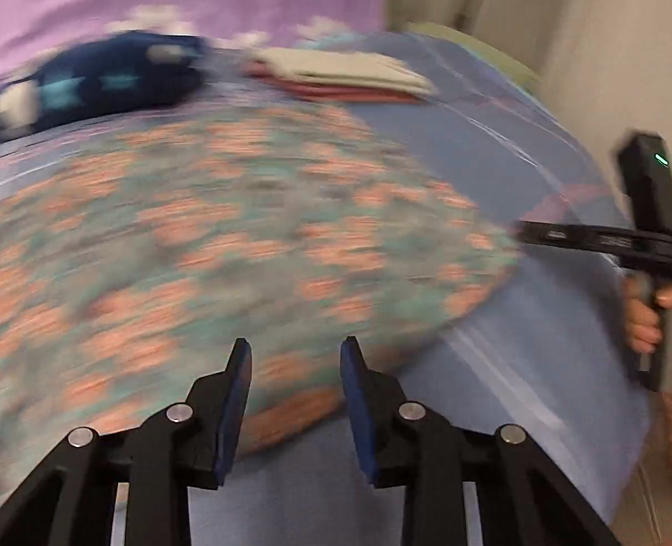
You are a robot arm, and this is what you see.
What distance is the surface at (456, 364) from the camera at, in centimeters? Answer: 19.1
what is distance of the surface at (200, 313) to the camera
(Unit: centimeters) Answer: 17.5
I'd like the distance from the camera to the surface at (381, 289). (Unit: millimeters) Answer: 219
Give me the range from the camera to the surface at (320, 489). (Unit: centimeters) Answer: 13.1
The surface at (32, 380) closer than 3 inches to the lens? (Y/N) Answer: N
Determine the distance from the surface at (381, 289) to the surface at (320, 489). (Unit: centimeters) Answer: 12.8
